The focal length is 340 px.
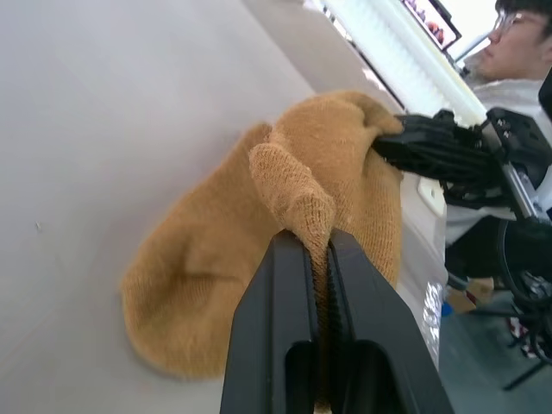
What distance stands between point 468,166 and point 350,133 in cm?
8.9

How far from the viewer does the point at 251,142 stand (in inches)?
7.09

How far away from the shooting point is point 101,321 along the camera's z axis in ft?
0.362

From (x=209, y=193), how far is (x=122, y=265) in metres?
0.050

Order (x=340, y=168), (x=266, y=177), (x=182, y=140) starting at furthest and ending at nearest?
(x=182, y=140), (x=340, y=168), (x=266, y=177)

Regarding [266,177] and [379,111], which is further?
[379,111]

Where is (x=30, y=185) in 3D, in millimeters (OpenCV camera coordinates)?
(-89, -8, 120)

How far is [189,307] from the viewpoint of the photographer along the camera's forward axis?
0.417ft

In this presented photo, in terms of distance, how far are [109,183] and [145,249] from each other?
1.39 inches

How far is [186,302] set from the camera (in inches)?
5.04

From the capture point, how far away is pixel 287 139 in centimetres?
14.8

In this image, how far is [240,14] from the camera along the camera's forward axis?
35.0cm

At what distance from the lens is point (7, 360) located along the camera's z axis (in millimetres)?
90

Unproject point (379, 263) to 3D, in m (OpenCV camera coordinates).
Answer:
(0.039, 0.021, 0.128)

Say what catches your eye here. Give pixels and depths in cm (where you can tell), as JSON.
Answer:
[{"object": "person", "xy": [517, 52], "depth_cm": 84.6}, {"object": "sock", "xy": [259, 259]}]

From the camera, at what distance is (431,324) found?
259mm

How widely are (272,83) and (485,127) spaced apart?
17.8 centimetres

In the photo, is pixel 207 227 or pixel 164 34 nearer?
pixel 207 227
